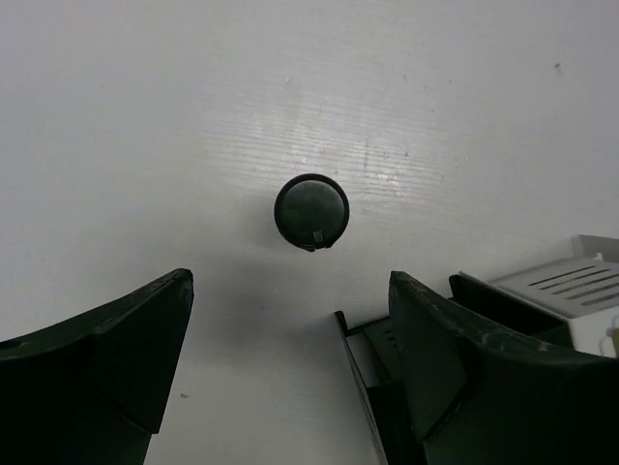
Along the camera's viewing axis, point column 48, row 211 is 30.1 cm out.
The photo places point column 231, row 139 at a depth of 30.0 cm.
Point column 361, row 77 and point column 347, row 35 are 3.4 cm apart.
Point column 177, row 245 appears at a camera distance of 30.7 cm.
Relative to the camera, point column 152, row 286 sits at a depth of 12.4 cm.
